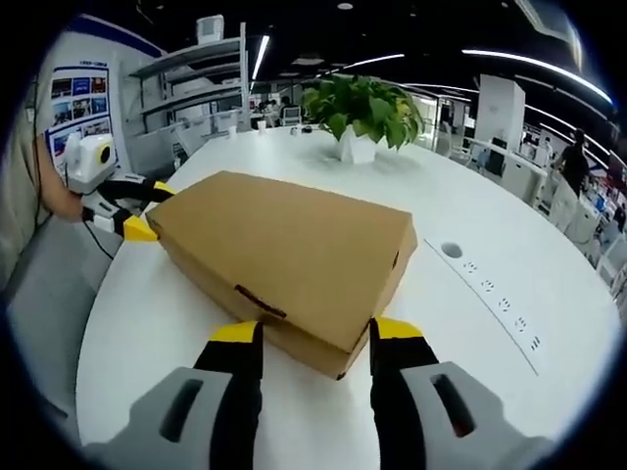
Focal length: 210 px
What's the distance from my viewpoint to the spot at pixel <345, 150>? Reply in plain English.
The spot at pixel <345, 150> appears at a camera distance of 24.0 inches.
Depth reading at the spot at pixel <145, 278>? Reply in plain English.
The camera is separated from the spot at pixel <145, 278> by 9.3 inches.
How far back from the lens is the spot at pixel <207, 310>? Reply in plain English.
The spot at pixel <207, 310> sits 8.0 inches from the camera.
